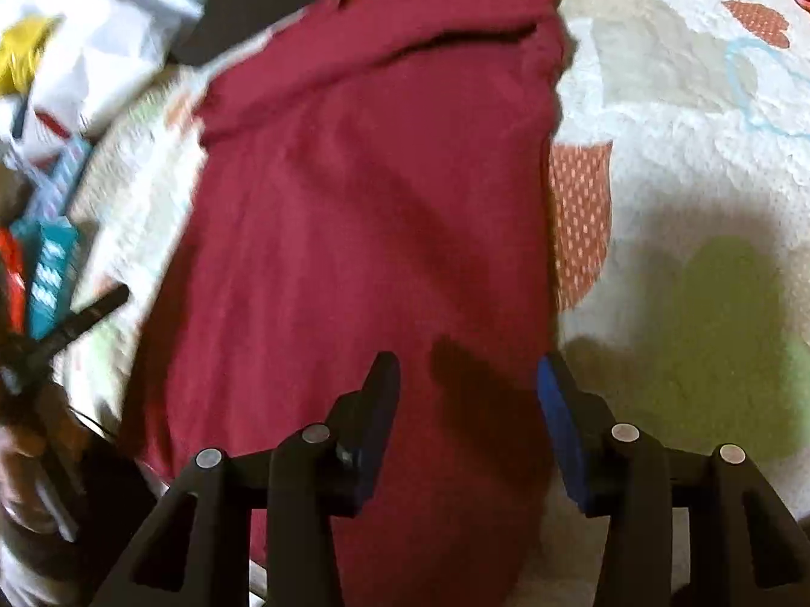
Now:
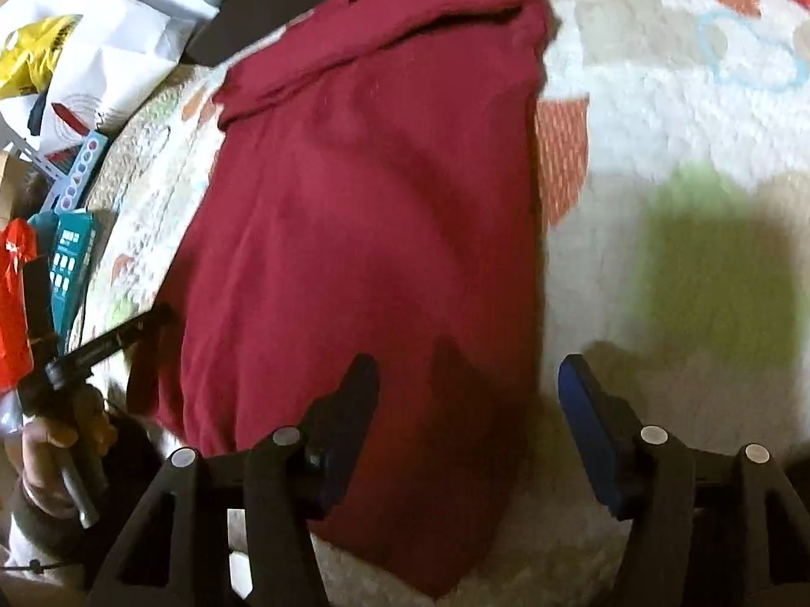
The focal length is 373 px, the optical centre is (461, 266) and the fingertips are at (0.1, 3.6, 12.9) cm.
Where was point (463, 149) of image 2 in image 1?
[468, 195]
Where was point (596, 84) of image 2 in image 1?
[620, 127]
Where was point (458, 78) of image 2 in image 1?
[462, 109]
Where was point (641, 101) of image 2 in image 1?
[670, 151]
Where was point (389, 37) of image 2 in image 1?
[383, 52]
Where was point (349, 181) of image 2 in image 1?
[341, 212]
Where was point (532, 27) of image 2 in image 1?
[546, 50]
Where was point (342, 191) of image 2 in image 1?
[334, 222]
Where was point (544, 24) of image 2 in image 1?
[560, 47]
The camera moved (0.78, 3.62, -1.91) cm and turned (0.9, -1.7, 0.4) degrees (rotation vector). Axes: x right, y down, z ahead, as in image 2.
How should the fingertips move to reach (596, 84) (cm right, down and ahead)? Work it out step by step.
Match in image 1: (620, 127)
Lens distortion: too large to triangulate
Estimated depth: about 19.0 cm
Right of the camera: about 7.9 cm
Down from the camera: about -10.7 cm
Offset = (right, down, depth) - fingertips = (7.9, -10.7, 19.0) - (0.1, 3.6, 12.9) = (7.8, -14.3, 6.1) cm
Between the fingers? no
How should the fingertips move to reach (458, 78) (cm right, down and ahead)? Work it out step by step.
Match in image 1: (462, 109)
Lens distortion: too large to triangulate
Estimated depth: about 22.0 cm
Right of the camera: about -0.2 cm
Down from the camera: about -12.2 cm
Offset = (right, down, depth) - fingertips = (-0.2, -12.2, 22.0) - (0.1, 3.6, 12.9) = (-0.3, -15.8, 9.1) cm
Between the fingers? no
